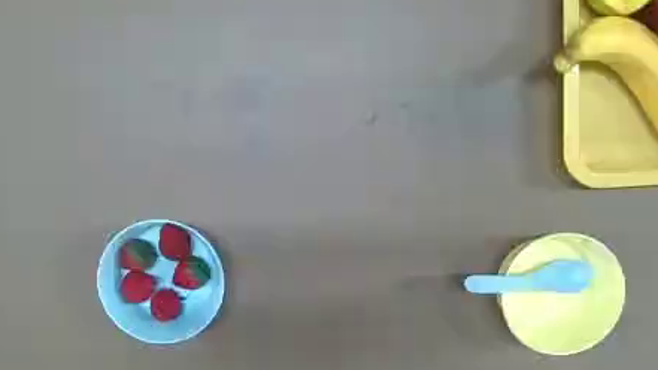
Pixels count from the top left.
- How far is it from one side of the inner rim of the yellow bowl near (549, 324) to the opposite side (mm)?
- 107 millimeters
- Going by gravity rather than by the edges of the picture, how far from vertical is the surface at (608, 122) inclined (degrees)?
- 89°
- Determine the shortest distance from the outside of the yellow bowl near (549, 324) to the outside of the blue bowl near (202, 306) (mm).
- 261 millimeters
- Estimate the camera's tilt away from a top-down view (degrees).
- 7°
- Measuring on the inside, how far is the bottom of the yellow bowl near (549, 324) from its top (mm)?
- 40 millimeters
